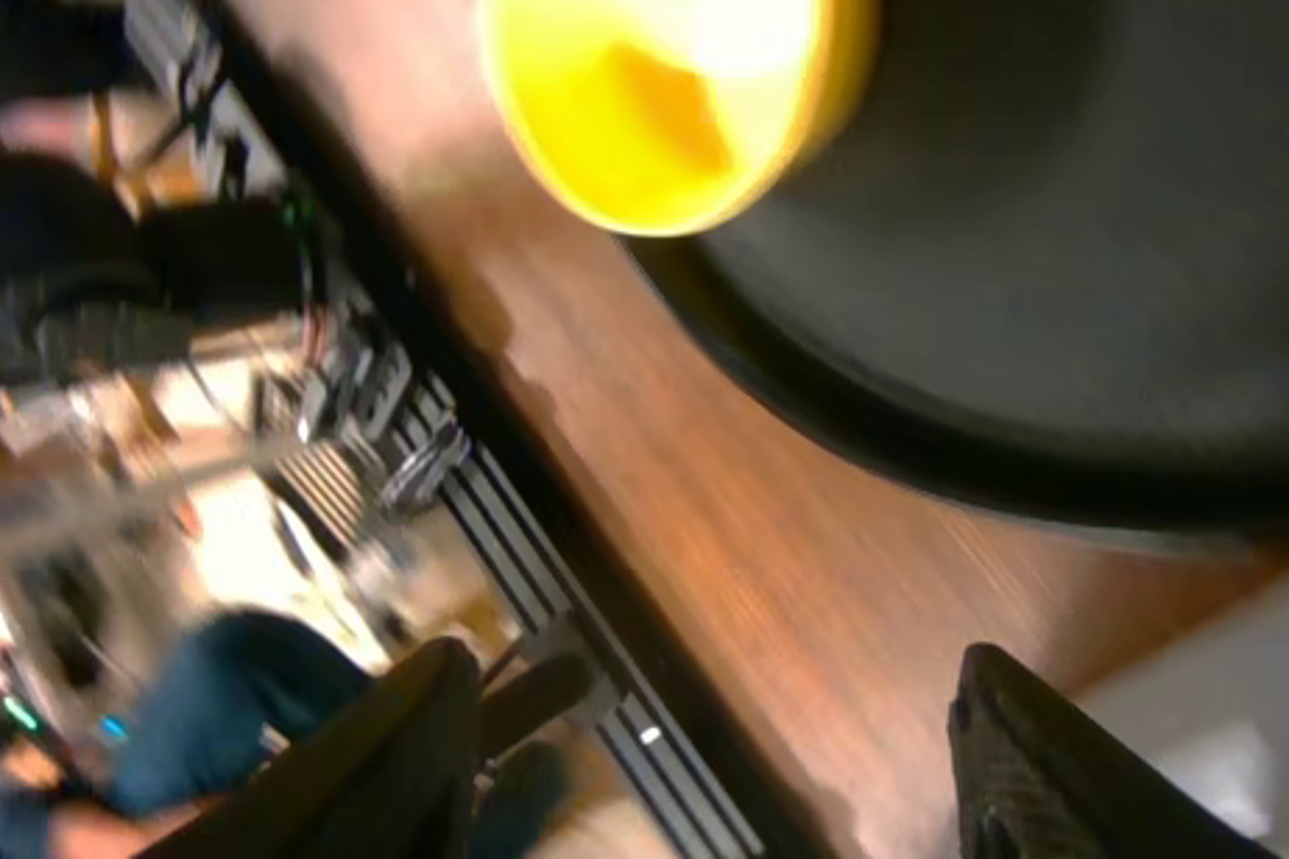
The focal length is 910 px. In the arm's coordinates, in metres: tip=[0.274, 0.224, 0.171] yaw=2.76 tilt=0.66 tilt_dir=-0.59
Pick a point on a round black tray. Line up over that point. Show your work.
Round black tray: at (1173, 277)
Spot straight below the gripper: (1138, 327)
Gap right in the picture ≈ 0.006 m
Gap up in the picture ≈ 0.013 m
Picture right, in the arm's axes = (cos(yaw), sin(yaw)) = (cos(2.76), sin(2.76)) = (-0.928, 0.372)
Picture up, in the arm's axes = (-sin(yaw), cos(yaw)) = (-0.372, -0.928)
Move = gap right · picture right + gap up · picture up = 0.006 · (-0.928, 0.372) + 0.013 · (-0.372, -0.928) = (-0.010, -0.010) m
New position = tip + move = (0.274, 0.224) + (-0.010, -0.010) = (0.264, 0.214) m
Distance to move = √((-0.010)² + (-0.010)²) = 0.014 m
Lined up already (within 0.02 m)? 0.014 < 0.02, so yes
